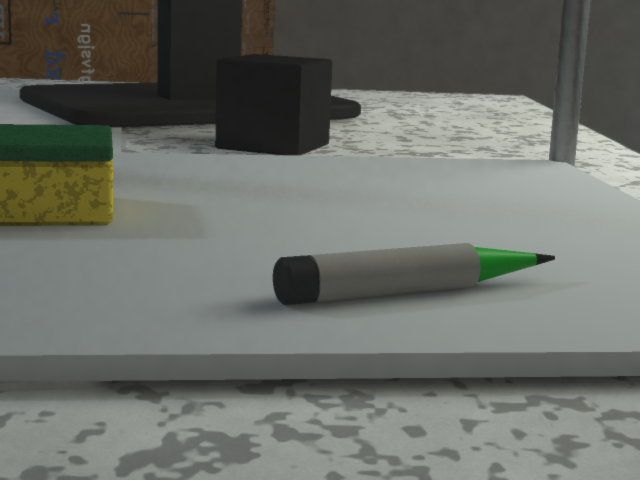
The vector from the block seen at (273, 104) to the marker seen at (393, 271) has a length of 324 mm.
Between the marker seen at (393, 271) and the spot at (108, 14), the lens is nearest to the marker seen at (393, 271).
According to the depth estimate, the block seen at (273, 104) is 647 mm from the camera.
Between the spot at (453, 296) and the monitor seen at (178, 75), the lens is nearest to the spot at (453, 296).
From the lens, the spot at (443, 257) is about 347 mm away.
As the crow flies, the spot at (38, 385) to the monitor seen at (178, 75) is 528 mm.
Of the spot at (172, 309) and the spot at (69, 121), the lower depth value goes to the spot at (172, 309).
